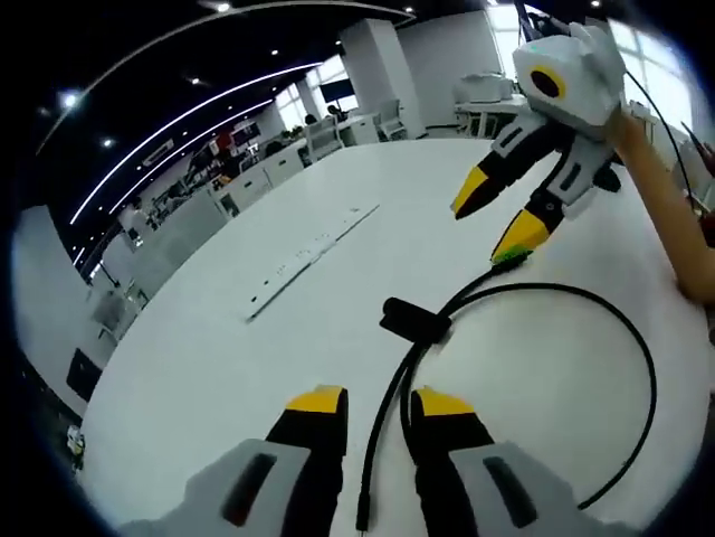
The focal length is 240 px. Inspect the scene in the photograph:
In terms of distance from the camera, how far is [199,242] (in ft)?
2.30

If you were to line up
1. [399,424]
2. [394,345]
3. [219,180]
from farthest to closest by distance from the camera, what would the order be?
[219,180] → [394,345] → [399,424]

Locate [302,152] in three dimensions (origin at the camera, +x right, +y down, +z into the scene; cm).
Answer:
(-78.7, -132.9, 220.3)

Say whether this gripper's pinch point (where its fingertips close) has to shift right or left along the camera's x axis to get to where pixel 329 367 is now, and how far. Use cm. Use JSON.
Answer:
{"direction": "left", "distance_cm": 4.0}

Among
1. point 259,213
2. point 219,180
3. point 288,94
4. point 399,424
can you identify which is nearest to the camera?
point 399,424

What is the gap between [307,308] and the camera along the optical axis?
10.62 inches

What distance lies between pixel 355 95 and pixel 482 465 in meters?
4.45

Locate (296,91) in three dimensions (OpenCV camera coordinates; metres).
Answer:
(-1.993, -4.681, 4.356)

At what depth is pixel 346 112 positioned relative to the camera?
3299 millimetres

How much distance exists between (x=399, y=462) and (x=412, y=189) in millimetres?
413

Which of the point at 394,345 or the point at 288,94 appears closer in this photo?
the point at 394,345

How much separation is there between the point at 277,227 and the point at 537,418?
54.2 cm

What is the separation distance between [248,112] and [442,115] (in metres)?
4.60

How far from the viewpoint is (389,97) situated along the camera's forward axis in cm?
292.5

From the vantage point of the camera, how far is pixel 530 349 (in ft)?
0.51

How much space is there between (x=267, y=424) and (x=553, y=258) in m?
0.34

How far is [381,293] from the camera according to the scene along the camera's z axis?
25.2 cm

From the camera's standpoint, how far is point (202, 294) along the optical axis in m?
0.39

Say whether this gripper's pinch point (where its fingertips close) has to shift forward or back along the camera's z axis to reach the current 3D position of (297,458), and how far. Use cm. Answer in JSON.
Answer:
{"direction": "back", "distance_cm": 7.4}

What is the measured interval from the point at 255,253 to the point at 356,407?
1.244 feet

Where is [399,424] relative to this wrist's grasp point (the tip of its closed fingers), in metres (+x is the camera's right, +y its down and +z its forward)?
(0.020, 0.059, 0.025)

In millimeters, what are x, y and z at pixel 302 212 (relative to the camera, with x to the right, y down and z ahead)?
(-166, -146, 505)

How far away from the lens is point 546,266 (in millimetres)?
202

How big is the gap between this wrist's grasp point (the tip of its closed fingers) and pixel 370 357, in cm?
7.8

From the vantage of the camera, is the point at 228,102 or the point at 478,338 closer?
the point at 478,338

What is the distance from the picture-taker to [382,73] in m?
2.64
